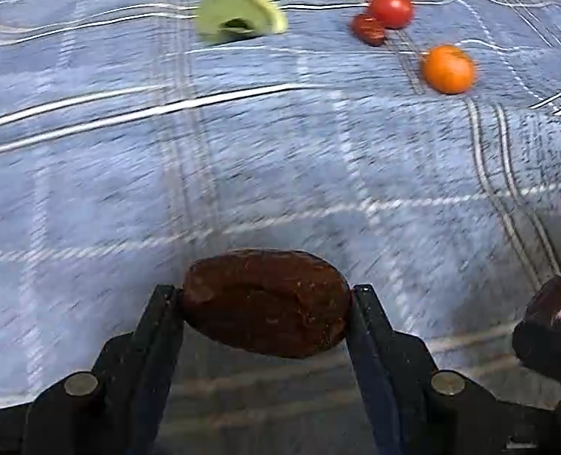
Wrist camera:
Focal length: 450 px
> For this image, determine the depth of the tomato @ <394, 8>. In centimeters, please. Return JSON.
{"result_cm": 28.3}
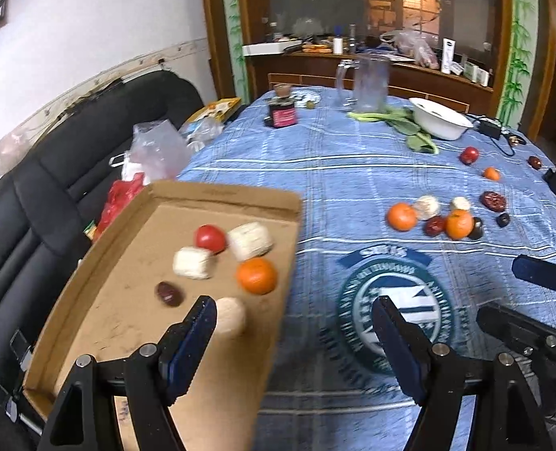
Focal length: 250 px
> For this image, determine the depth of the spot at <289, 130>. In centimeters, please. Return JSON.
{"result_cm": 42.0}
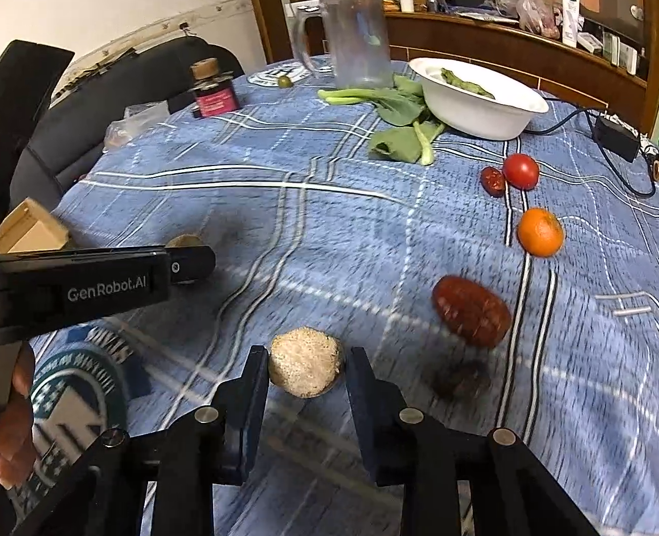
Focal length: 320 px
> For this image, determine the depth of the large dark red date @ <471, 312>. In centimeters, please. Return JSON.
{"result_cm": 13.5}
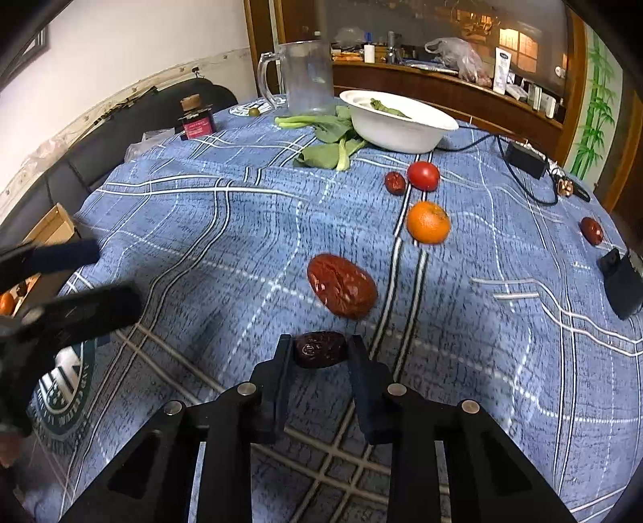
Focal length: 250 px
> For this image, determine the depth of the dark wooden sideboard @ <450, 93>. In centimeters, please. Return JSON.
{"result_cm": 52.2}
